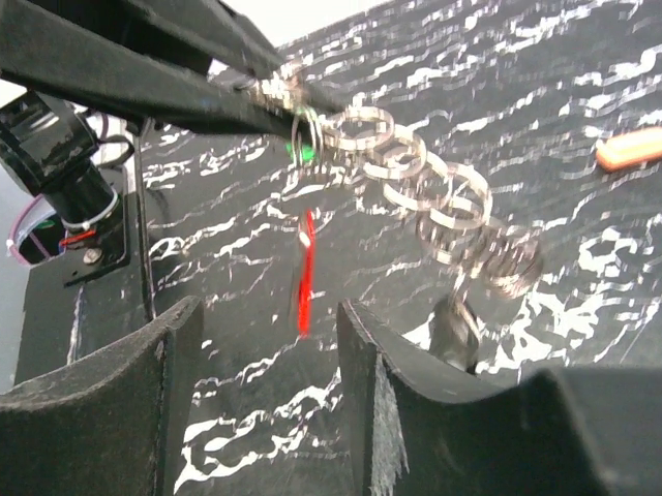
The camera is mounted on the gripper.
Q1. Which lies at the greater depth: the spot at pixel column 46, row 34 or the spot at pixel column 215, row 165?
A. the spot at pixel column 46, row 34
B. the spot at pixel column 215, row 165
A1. B

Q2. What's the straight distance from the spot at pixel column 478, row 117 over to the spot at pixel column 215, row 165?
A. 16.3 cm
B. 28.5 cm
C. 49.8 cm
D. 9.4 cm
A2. B

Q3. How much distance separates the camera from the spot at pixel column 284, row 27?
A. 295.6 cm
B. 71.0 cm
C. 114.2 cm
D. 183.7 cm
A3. B

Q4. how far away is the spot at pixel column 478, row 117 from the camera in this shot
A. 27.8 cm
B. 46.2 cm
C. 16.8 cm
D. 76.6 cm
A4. B

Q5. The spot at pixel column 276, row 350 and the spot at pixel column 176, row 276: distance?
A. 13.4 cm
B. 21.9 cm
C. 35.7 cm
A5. A

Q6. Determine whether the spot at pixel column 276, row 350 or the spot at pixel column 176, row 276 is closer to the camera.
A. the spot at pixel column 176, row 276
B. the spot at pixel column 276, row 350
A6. B

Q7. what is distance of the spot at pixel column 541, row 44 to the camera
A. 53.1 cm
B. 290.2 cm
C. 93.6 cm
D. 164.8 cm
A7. A

